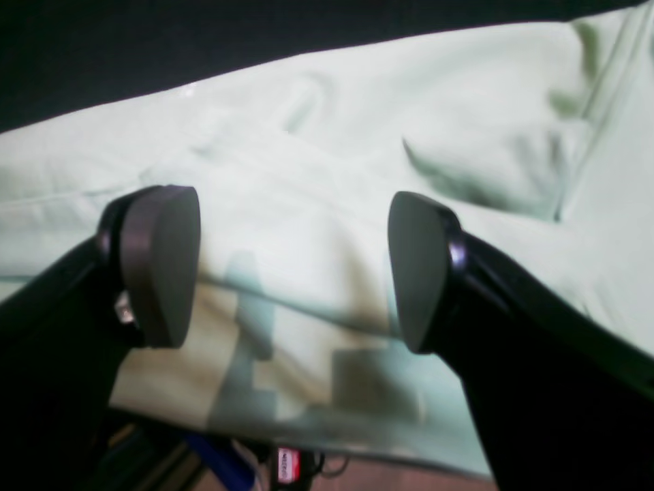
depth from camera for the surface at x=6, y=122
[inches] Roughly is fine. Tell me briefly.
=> 8 in or so.
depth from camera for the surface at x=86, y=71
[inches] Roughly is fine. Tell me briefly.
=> Roughly 8 in.
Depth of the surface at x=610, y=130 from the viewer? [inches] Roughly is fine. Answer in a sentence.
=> Its depth is about 7 in.
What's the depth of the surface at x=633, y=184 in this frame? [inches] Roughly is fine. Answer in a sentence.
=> Its depth is about 7 in.
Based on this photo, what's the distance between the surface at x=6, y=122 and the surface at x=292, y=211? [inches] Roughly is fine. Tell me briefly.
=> Around 7 in, point to point.
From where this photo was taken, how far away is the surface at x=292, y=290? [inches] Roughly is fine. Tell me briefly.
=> Close to 7 in.
